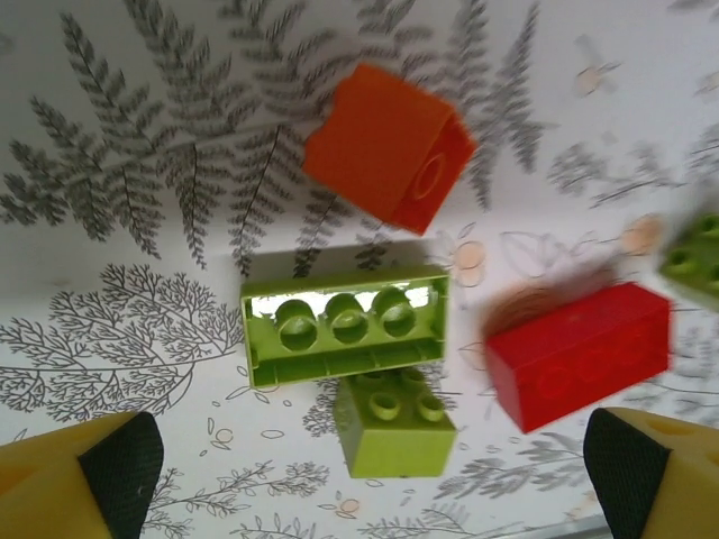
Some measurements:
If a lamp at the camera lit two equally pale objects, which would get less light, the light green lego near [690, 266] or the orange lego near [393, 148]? the light green lego
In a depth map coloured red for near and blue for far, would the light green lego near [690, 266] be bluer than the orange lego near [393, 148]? yes
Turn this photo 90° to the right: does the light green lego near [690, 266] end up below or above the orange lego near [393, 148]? below
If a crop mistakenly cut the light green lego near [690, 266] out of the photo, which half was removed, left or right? right
